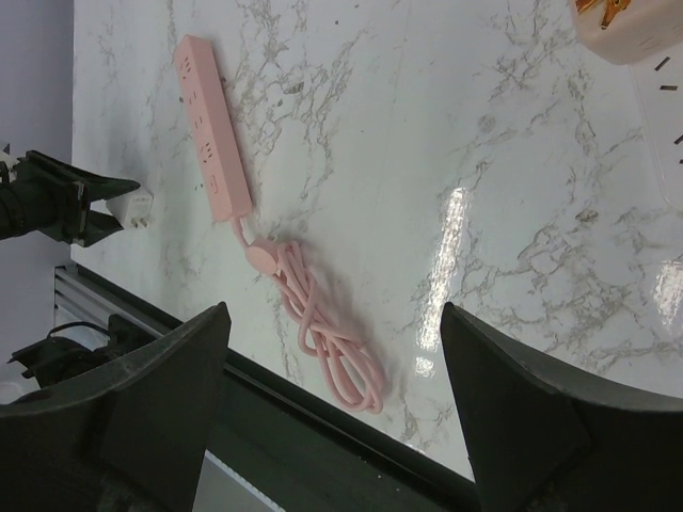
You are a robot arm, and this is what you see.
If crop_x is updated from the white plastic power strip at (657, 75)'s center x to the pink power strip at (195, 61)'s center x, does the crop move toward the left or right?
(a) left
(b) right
(a)

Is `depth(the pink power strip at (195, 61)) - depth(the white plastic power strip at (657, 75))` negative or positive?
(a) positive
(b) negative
(a)

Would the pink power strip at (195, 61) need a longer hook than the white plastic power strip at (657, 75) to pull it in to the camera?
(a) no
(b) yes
(b)

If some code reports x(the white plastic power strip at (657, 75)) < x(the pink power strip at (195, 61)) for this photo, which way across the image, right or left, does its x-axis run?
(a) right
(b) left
(b)

